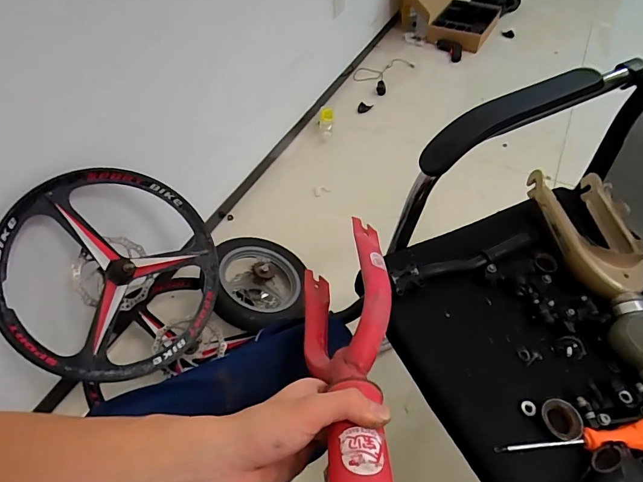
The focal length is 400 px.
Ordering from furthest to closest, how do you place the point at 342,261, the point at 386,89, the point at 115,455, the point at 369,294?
the point at 386,89 > the point at 342,261 > the point at 369,294 > the point at 115,455

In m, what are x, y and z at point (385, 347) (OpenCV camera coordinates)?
(0.158, 0.262, 0.996)

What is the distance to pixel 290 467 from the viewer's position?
310 millimetres

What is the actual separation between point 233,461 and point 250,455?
1.5cm

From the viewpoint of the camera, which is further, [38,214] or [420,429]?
[420,429]

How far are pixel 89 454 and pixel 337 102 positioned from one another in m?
1.66

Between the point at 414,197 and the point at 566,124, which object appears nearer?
the point at 414,197

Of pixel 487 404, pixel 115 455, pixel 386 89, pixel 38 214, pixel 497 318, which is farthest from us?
pixel 386 89

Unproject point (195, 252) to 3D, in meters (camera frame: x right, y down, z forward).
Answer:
(-0.288, 0.025, 0.919)

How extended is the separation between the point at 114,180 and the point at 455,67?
1644 millimetres

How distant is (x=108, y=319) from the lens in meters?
0.78

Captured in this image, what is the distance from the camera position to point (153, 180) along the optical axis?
884 mm

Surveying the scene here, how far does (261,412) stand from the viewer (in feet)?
0.96

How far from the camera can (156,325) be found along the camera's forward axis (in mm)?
947

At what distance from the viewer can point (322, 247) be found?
53.13 inches

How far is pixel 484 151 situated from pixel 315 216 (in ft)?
2.06

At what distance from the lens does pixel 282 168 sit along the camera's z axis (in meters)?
1.43

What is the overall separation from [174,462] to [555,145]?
1.53m

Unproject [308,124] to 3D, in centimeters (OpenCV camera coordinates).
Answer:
(-5.2, -47.5, 163.5)

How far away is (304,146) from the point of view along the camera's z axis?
153.2 cm

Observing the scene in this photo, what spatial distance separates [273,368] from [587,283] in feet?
1.48

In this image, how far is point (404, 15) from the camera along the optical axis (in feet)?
6.68

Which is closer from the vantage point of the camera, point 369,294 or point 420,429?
point 369,294
